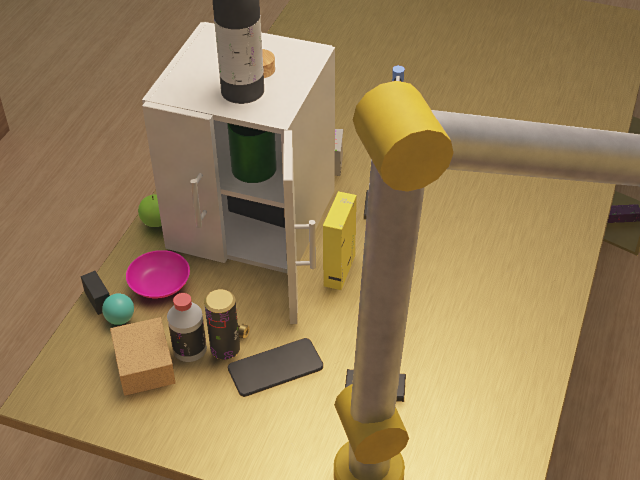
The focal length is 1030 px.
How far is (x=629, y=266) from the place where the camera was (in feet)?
10.529

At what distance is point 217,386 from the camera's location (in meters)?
1.779

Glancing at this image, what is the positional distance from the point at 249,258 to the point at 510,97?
773 mm

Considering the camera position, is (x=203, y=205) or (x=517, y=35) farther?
(x=517, y=35)

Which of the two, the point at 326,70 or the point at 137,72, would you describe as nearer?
the point at 326,70

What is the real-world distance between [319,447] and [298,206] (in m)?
0.452

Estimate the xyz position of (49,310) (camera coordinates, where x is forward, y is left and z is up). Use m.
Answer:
(3.102, 0.816, -0.213)

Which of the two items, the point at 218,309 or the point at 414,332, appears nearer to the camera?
the point at 218,309

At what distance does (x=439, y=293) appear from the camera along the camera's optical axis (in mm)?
1928

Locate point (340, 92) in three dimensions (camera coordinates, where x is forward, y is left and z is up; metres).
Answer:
(2.374, -0.047, 0.341)

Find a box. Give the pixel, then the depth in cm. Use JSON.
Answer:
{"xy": [339, 240], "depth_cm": 184.3}

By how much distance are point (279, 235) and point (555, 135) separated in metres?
0.884

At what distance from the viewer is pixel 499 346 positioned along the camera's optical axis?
1836 mm

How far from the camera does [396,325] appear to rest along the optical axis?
4.421 ft

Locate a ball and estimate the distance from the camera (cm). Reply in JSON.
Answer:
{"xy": [118, 309], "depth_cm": 184.2}

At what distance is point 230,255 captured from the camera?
1988mm

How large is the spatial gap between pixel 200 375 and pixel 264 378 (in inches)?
4.48

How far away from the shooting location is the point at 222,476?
1.652 meters

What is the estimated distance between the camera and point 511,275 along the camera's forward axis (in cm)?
195.9
